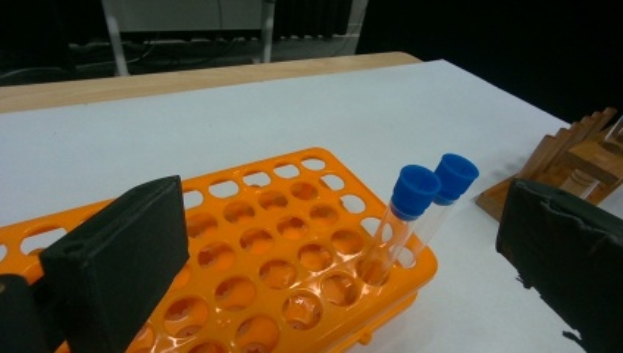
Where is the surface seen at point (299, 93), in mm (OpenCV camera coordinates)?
(-15, -108, 414)

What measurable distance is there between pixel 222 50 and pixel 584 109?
1.861 meters

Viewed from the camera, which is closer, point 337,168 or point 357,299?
point 357,299

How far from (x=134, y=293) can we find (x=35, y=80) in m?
1.883

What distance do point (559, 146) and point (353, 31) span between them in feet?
8.743

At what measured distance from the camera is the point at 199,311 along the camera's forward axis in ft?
0.466

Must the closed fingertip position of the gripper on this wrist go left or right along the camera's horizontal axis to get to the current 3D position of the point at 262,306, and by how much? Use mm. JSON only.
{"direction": "left", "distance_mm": 33}

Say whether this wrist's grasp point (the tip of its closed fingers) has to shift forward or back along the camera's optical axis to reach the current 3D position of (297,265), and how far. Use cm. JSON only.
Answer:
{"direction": "forward", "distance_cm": 5.1}

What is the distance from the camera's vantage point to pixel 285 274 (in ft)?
0.535

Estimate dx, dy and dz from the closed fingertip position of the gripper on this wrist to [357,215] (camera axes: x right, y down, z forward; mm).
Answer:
(19, 17, 86)

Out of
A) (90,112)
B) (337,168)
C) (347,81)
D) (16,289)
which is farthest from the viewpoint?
(347,81)

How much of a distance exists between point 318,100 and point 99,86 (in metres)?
0.269

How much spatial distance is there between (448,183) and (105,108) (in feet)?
1.093

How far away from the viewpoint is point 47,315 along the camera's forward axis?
5.1 cm

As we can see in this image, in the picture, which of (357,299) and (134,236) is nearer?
(134,236)

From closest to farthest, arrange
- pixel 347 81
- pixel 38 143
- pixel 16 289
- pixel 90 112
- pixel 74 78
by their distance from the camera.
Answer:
1. pixel 16 289
2. pixel 38 143
3. pixel 90 112
4. pixel 347 81
5. pixel 74 78

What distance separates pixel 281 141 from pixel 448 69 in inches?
16.70

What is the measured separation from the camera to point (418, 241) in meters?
0.164

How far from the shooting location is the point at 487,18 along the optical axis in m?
0.980

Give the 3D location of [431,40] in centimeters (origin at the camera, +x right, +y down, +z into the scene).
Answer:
(44.9, -50.6, 117.9)

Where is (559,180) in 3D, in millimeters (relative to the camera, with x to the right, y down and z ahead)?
(258, 4, 328)

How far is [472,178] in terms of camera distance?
0.131m

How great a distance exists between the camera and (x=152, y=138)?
0.969 ft

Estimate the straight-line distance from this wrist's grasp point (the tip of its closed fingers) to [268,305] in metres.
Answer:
0.068

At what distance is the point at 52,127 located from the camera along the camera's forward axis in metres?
0.284

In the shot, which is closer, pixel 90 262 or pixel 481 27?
pixel 90 262

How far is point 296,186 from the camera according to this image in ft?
0.692
